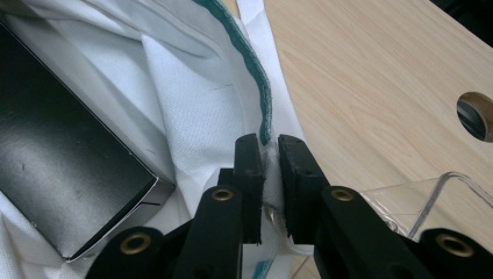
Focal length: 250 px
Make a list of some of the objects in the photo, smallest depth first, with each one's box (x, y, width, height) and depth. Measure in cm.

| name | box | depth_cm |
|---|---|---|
| black box | [0, 24, 174, 236] | 10.9 |
| clear plastic container | [360, 172, 133, 80] | 19.8 |

